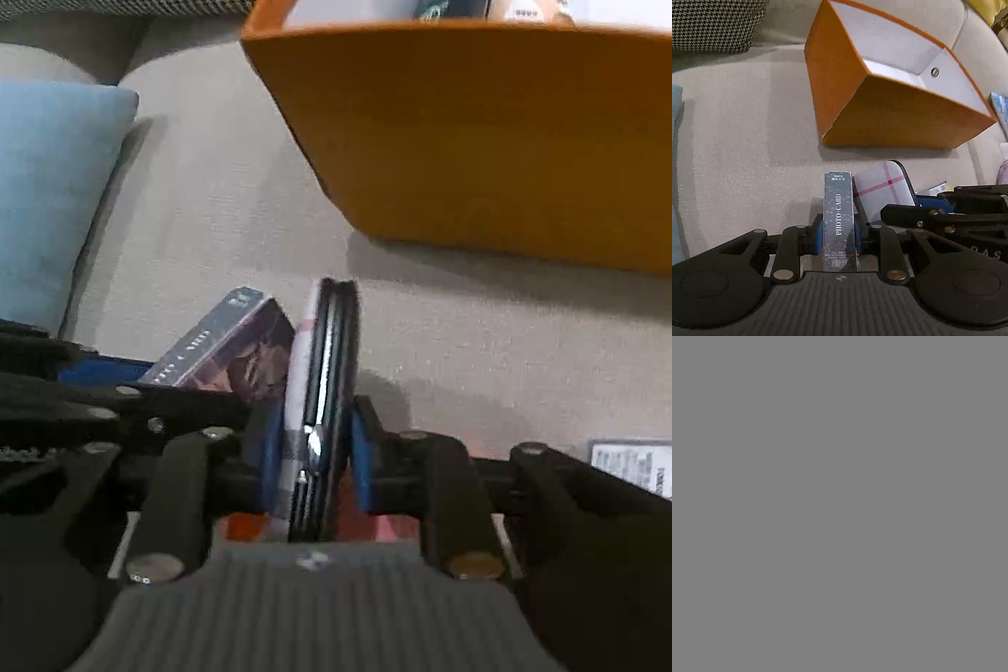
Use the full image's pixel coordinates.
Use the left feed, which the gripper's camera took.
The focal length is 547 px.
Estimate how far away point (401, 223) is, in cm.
25.0
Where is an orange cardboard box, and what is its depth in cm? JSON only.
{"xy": [581, 138], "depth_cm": 15.8}
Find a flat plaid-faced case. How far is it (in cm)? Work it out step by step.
Position in the image: (321, 372)
Edge pixels: (284, 405), (350, 416)
Apparent size = sqrt((350 - 284)**2 + (416 - 405)**2) = 67 px
Physical size ~ 1.6 cm
Distance = focal length * physical size / apparent size = 547 * 1.6 / 67 = 13.1 cm
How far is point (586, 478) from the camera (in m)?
0.078
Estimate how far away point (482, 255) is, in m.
0.250
